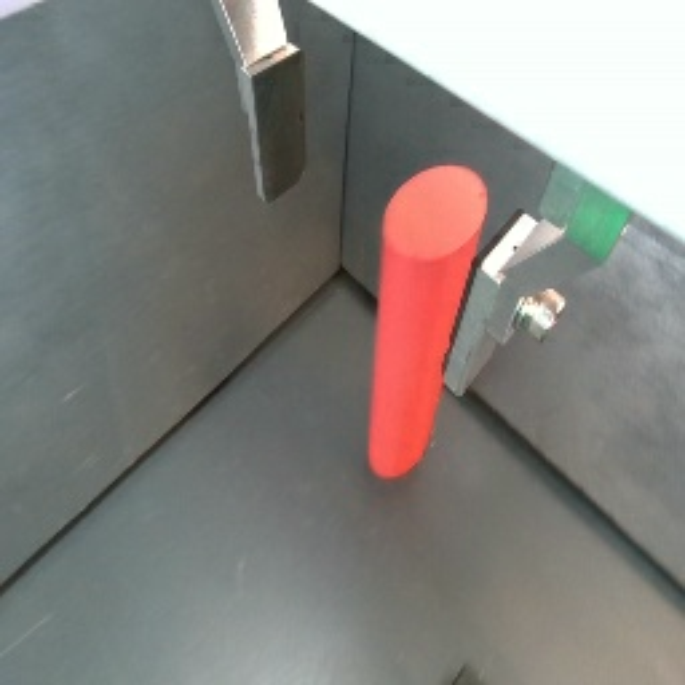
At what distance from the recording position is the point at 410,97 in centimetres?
32.9

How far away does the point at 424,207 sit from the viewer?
17.5 cm

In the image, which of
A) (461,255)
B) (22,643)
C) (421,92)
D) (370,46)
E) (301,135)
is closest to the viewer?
(301,135)

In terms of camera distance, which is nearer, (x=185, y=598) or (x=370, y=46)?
(x=185, y=598)

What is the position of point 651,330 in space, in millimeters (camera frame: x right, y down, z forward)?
(187, -7, 245)

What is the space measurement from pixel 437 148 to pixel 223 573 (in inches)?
10.57

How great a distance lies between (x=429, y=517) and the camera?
268 millimetres

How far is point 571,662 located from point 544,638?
15 millimetres

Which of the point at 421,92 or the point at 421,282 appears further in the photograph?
the point at 421,92

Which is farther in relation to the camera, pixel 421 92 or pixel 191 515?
pixel 421 92

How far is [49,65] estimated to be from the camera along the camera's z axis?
0.819 feet

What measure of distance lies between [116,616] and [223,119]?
0.255m

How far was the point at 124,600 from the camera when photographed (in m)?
0.248

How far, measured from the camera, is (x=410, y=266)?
0.164 metres

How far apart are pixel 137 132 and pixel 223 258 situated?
0.082 meters

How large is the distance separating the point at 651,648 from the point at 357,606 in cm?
16.3

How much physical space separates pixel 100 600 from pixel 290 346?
0.176m

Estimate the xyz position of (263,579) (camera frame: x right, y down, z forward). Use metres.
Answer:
(-0.043, 0.106, 0.252)

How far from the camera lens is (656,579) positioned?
24.7 centimetres

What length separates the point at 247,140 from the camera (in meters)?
0.312

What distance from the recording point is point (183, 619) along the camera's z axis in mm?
243

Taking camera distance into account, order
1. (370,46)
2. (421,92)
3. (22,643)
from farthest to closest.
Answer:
(370,46) > (421,92) > (22,643)

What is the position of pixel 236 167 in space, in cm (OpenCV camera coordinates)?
(-7.2, -9.9, 30.9)
